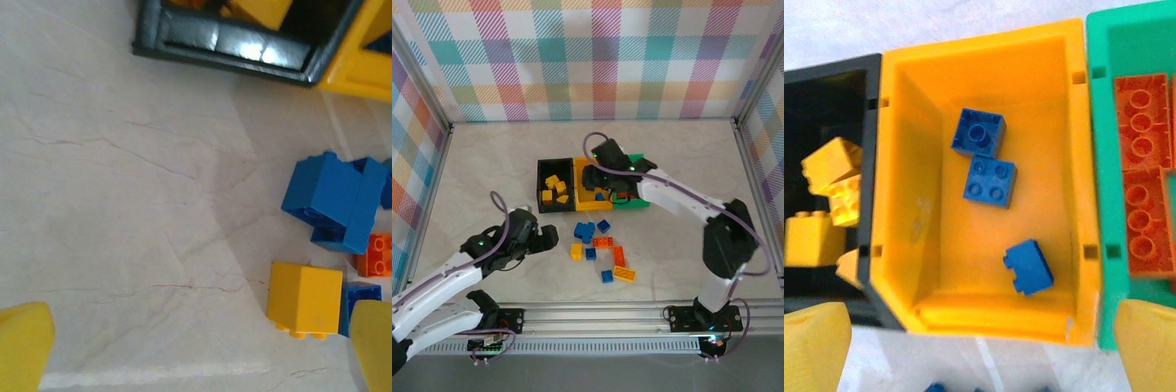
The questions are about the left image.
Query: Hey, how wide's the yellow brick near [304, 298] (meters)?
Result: 0.04 meters
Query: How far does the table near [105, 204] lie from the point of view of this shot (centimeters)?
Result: 18 centimeters
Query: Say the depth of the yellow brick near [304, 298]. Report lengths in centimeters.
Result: 19 centimeters
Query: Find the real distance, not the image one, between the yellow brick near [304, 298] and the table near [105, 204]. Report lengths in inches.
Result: 5 inches
